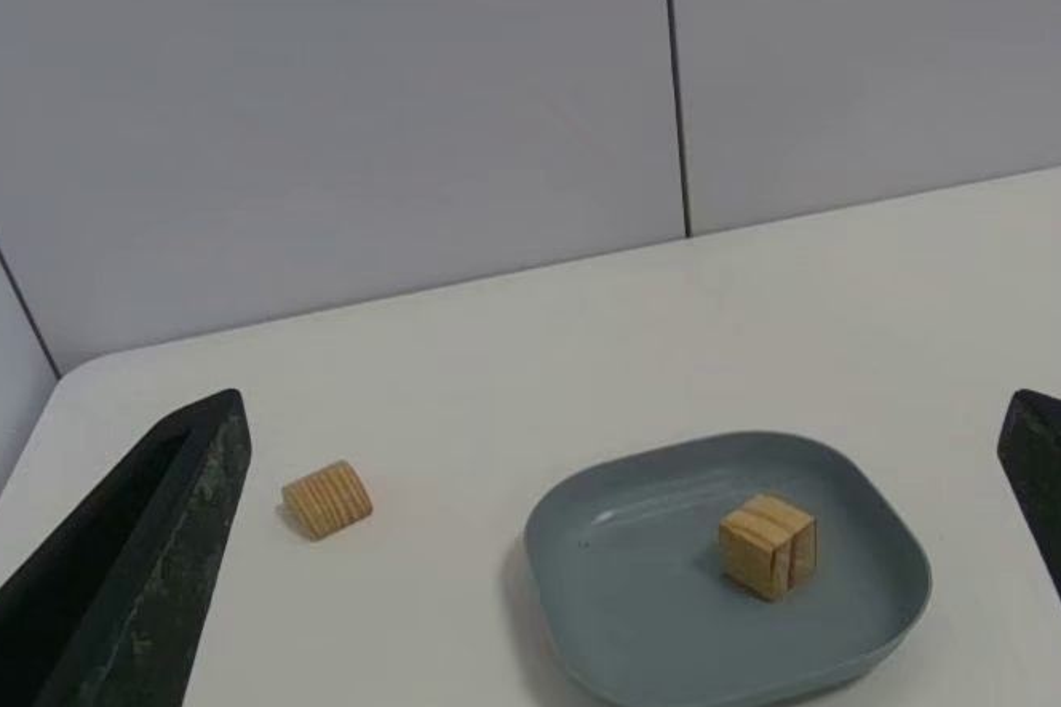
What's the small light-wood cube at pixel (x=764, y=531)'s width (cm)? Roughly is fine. 4
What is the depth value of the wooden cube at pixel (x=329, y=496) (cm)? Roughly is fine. 46
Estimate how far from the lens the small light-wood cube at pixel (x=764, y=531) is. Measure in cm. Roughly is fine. 37
